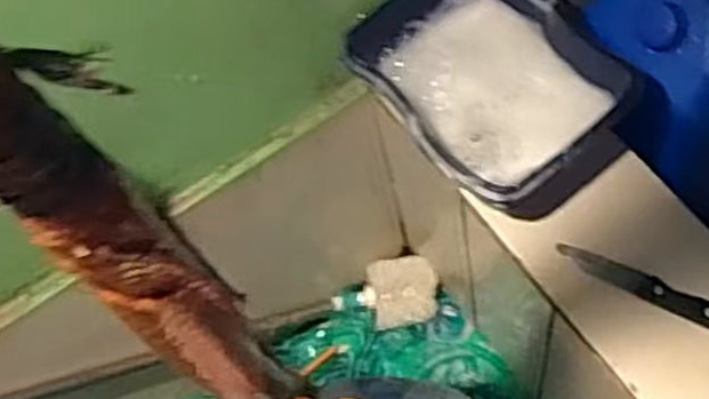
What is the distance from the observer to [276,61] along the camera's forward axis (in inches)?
28.46

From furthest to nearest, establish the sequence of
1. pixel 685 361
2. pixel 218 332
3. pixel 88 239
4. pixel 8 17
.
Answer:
pixel 685 361 → pixel 8 17 → pixel 218 332 → pixel 88 239

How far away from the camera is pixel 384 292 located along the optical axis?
3.380 feet

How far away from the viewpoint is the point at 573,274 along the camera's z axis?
0.67 m

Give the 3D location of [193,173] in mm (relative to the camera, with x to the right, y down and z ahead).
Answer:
(-129, -23, 751)

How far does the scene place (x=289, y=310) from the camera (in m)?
0.98

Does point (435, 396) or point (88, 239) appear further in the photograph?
point (435, 396)

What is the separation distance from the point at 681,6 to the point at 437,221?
0.43 metres

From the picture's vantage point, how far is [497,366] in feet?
3.35

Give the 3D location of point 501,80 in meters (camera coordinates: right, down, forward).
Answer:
(0.121, -0.097, 0.713)

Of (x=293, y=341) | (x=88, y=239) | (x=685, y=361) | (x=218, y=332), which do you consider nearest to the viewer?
(x=88, y=239)

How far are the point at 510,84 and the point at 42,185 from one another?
1.638 feet

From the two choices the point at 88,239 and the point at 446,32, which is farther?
the point at 446,32

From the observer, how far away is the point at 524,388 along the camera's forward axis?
1006 millimetres

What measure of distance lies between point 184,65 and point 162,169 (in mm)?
111

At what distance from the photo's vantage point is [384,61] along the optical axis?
29.16 inches

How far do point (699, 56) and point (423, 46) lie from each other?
0.23 m

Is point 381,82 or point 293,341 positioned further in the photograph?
point 293,341

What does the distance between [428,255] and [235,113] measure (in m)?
0.41

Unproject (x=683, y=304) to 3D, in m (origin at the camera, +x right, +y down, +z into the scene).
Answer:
(0.246, 0.079, 0.643)

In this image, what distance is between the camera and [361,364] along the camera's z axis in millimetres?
1038

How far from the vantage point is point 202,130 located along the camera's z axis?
716mm

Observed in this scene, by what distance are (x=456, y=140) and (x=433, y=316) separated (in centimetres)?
39.5
